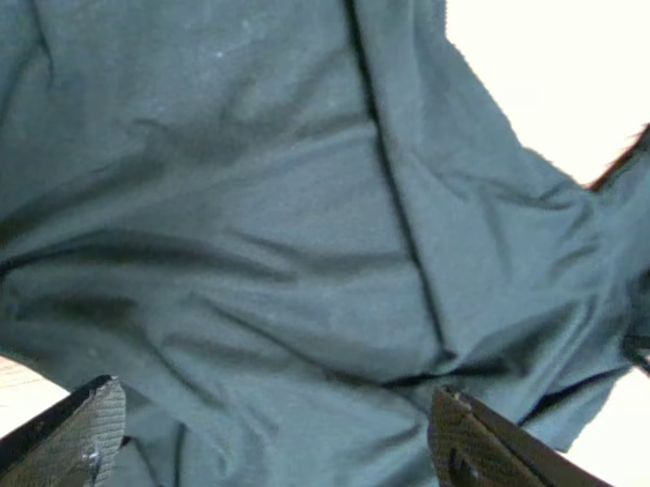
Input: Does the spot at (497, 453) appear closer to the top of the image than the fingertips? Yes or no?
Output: No.
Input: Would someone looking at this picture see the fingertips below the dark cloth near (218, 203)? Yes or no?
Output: Yes.
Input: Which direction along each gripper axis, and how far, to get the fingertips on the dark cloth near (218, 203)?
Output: Shift 3.5cm left, 2.1cm down and 17.4cm forward.
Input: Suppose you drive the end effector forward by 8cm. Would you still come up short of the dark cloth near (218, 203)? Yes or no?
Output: yes
